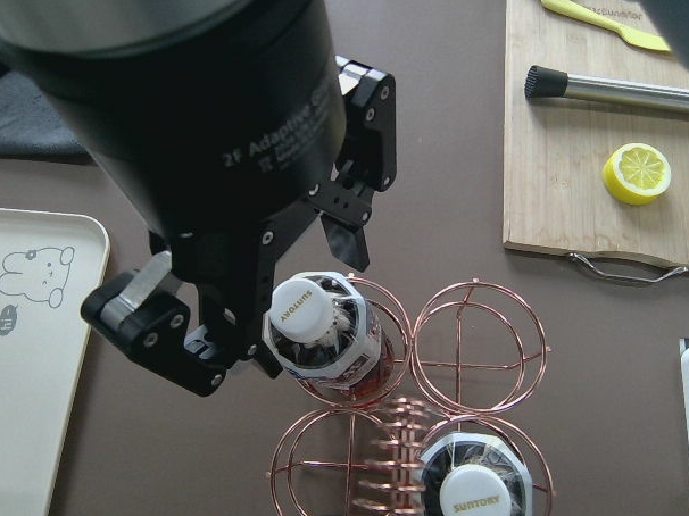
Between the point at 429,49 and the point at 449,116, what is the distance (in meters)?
0.09

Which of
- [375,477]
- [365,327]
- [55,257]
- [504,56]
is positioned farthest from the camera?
[504,56]

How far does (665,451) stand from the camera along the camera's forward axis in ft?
1.50

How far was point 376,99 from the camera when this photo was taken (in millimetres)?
209

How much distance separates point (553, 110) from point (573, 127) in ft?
0.09

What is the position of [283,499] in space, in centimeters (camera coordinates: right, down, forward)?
(-5.0, 19.7, 42.8)

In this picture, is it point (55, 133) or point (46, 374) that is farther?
point (55, 133)

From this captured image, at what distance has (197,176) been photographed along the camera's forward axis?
0.14m

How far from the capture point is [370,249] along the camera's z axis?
51.1 cm

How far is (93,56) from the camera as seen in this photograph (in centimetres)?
11.0

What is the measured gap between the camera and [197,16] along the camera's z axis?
0.11 meters

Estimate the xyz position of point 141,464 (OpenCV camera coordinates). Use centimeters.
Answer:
(-16.8, 17.1, 43.3)

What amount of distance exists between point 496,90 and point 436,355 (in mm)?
304

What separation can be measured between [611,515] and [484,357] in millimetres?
162

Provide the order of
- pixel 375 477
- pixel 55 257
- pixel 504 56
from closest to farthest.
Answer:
pixel 375 477
pixel 55 257
pixel 504 56

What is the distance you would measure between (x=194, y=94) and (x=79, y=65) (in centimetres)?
2.4

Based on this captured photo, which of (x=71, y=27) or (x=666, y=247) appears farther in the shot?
(x=666, y=247)

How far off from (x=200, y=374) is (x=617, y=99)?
0.53m

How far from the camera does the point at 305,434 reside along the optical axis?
0.45 m

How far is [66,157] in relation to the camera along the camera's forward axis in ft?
1.74

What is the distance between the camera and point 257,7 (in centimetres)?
11.4

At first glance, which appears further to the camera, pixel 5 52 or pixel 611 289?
pixel 611 289

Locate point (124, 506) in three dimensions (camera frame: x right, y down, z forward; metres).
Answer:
(-0.177, 0.200, 0.421)
